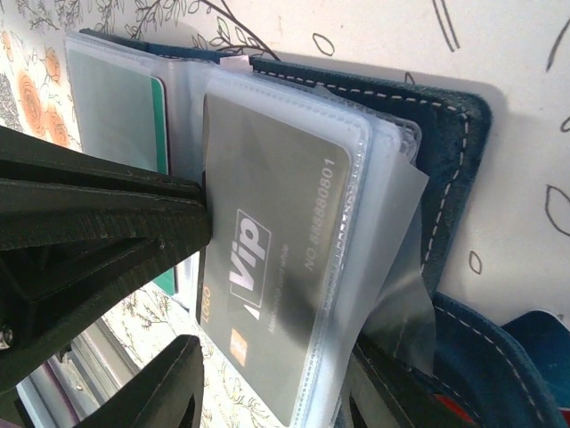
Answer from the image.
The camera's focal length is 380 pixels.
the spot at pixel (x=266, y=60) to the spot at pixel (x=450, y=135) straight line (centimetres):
5.0
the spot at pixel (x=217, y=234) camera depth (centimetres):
11.6
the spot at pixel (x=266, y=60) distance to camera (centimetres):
9.7
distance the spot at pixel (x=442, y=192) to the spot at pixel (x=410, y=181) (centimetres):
0.9
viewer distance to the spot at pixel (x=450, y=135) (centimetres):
7.2
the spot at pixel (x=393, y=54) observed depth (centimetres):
7.6
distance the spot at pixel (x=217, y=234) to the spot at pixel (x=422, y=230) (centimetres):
6.1
